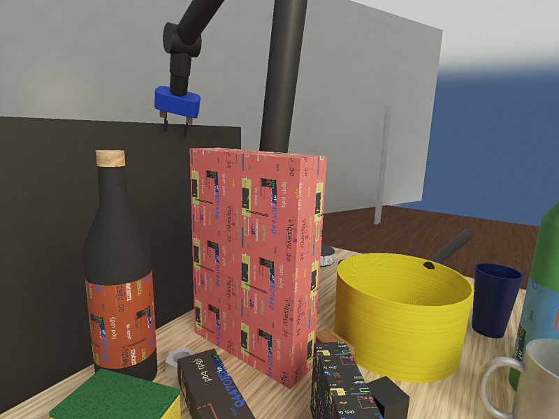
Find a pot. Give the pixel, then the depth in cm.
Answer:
(401, 327), 45.0 cm

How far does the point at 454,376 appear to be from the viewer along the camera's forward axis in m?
0.48

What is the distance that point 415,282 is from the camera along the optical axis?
0.62 meters

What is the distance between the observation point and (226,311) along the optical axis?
1.649 feet

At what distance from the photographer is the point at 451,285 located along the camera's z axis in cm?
56.2

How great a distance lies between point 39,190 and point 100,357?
1.347 feet

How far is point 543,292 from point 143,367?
50.6cm

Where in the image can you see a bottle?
[119,278]

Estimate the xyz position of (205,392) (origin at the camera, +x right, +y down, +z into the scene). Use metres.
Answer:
(-0.084, 0.209, 0.390)

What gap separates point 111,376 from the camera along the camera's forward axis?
0.40 meters

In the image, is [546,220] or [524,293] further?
[524,293]

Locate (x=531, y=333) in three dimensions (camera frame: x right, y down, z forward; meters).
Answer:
(0.319, 0.157, 0.431)

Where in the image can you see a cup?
(494, 298)

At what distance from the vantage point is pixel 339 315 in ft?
1.74

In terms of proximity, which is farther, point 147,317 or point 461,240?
point 461,240

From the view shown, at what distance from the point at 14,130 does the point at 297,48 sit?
0.53 m

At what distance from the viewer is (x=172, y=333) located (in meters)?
0.56

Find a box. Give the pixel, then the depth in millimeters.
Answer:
(258,255), 443 millimeters

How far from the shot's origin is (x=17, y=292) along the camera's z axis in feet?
2.15

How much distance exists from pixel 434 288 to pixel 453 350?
0.462 ft

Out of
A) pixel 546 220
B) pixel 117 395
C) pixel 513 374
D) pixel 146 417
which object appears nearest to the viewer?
pixel 146 417
